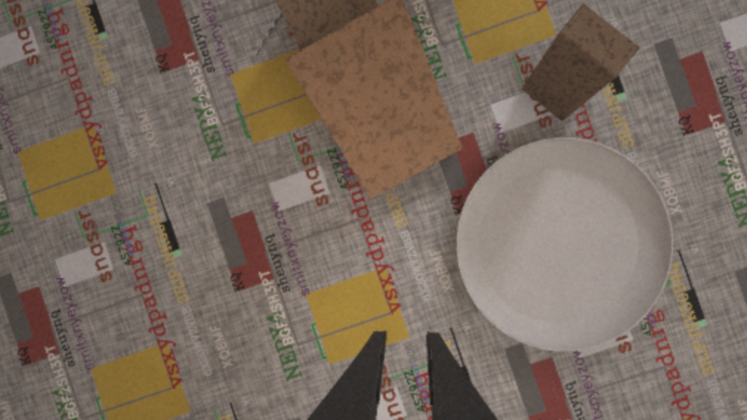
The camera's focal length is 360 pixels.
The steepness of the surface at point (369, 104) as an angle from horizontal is 32°.
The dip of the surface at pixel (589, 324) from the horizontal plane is 21°.
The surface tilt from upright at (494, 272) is 90°.
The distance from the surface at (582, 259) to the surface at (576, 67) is 11.5 centimetres.
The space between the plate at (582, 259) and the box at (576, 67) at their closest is 1.4 centimetres.
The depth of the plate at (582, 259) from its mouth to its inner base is 1.0 centimetres.
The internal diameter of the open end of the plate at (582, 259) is 13.0 centimetres.
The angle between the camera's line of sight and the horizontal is 81°.
